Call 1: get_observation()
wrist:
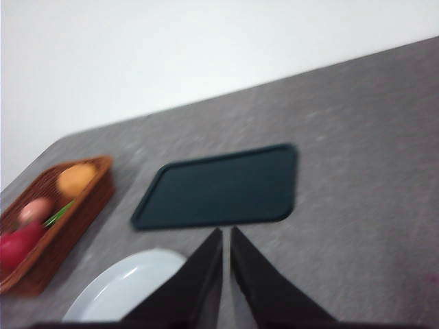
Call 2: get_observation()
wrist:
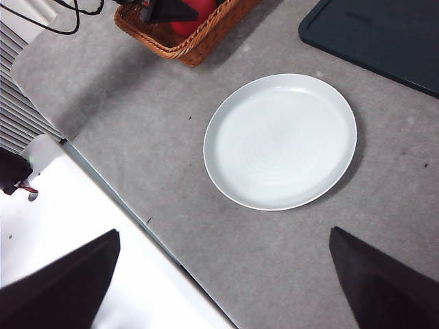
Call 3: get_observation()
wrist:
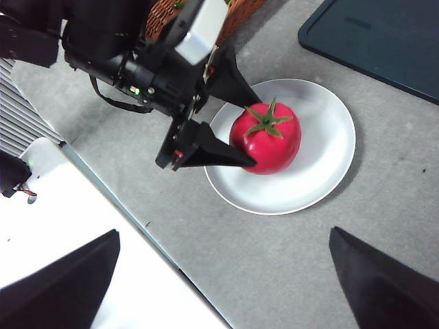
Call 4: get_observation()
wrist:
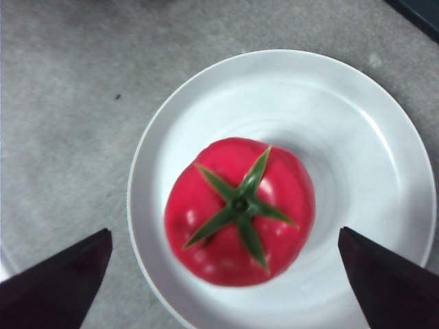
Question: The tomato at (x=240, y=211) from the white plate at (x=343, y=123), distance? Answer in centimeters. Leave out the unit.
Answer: 10.0

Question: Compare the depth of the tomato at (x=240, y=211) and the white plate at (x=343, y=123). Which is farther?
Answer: white plate

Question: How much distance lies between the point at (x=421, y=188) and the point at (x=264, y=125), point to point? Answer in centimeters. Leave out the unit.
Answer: 10.0

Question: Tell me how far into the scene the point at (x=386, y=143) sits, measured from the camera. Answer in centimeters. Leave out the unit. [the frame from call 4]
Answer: 18.9

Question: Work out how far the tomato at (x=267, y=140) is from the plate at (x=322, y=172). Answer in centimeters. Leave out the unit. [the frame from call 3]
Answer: 8.5

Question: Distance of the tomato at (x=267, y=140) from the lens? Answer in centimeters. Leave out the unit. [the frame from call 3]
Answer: 32.0

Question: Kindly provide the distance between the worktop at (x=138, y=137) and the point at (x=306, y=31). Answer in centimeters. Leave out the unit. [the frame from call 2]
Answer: 29.1

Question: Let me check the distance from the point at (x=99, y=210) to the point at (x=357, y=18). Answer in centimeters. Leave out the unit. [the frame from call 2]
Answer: 44.5

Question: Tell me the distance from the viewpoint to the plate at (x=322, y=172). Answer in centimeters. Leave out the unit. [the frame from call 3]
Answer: 35.7

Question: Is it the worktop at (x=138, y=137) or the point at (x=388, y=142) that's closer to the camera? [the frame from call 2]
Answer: point at (x=388, y=142)

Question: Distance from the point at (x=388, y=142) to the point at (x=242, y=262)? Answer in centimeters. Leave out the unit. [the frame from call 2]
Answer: 21.0

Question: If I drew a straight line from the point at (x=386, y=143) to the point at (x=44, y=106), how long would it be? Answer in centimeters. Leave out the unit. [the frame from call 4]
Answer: 26.3

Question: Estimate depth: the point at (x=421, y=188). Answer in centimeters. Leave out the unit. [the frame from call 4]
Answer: 17.5

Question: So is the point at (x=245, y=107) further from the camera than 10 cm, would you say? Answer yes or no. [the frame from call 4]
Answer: Yes

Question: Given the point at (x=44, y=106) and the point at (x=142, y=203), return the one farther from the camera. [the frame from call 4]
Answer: point at (x=44, y=106)

